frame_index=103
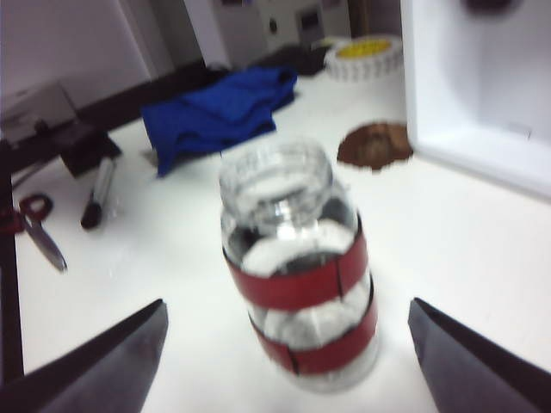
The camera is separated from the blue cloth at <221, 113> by 50.7 centimetres.
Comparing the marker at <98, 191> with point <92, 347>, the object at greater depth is the marker at <98, 191>.
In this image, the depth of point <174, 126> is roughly 49.6 centimetres.
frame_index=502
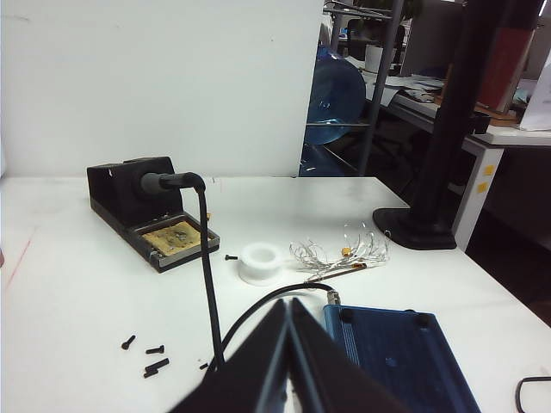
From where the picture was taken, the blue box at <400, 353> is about 28.0 centimetres away.
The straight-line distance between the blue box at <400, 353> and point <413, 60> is 128.2 centimetres.
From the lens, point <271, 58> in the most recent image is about 59.7 centimetres away.
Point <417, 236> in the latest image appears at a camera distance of 50.2 centimetres.
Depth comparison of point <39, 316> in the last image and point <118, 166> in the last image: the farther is point <118, 166> in the last image.
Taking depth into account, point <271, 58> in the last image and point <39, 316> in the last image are 45.7 centimetres apart.
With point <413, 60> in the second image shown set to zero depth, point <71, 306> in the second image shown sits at -101.4 centimetres.
